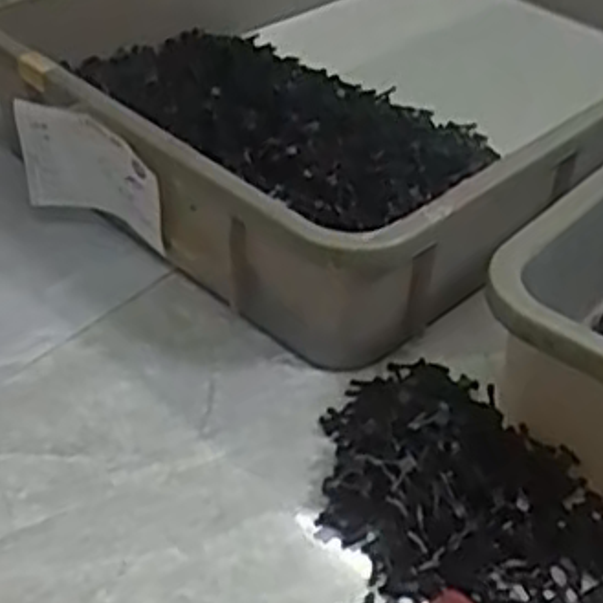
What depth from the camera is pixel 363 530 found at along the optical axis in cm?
47.0

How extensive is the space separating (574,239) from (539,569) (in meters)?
0.162

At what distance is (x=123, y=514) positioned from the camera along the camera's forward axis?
1.582ft

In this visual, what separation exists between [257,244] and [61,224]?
0.168m

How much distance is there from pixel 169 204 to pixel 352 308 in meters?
0.132

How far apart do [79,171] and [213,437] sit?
19.8 cm

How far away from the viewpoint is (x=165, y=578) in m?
0.454

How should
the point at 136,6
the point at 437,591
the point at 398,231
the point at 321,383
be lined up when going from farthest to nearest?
1. the point at 136,6
2. the point at 321,383
3. the point at 398,231
4. the point at 437,591

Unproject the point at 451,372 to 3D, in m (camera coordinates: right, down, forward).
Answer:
(0.082, 0.039, 0.562)

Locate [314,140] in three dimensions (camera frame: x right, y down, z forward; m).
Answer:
(0.009, -0.110, 0.704)

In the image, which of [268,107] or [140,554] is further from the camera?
[268,107]

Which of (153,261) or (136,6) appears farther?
(136,6)

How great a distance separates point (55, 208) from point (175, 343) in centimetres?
14.1

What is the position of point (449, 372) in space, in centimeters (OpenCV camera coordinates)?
(8.1, 3.9, 56.1)

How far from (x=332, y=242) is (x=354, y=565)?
0.485ft

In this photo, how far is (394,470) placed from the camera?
468 millimetres

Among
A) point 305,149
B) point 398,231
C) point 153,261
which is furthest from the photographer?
point 305,149

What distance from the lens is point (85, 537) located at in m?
0.471

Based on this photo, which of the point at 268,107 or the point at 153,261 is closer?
the point at 153,261

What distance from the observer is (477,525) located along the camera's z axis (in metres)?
0.463

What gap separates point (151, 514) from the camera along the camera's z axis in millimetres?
480

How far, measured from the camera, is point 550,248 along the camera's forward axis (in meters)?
0.494

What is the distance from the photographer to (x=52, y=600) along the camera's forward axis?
444mm
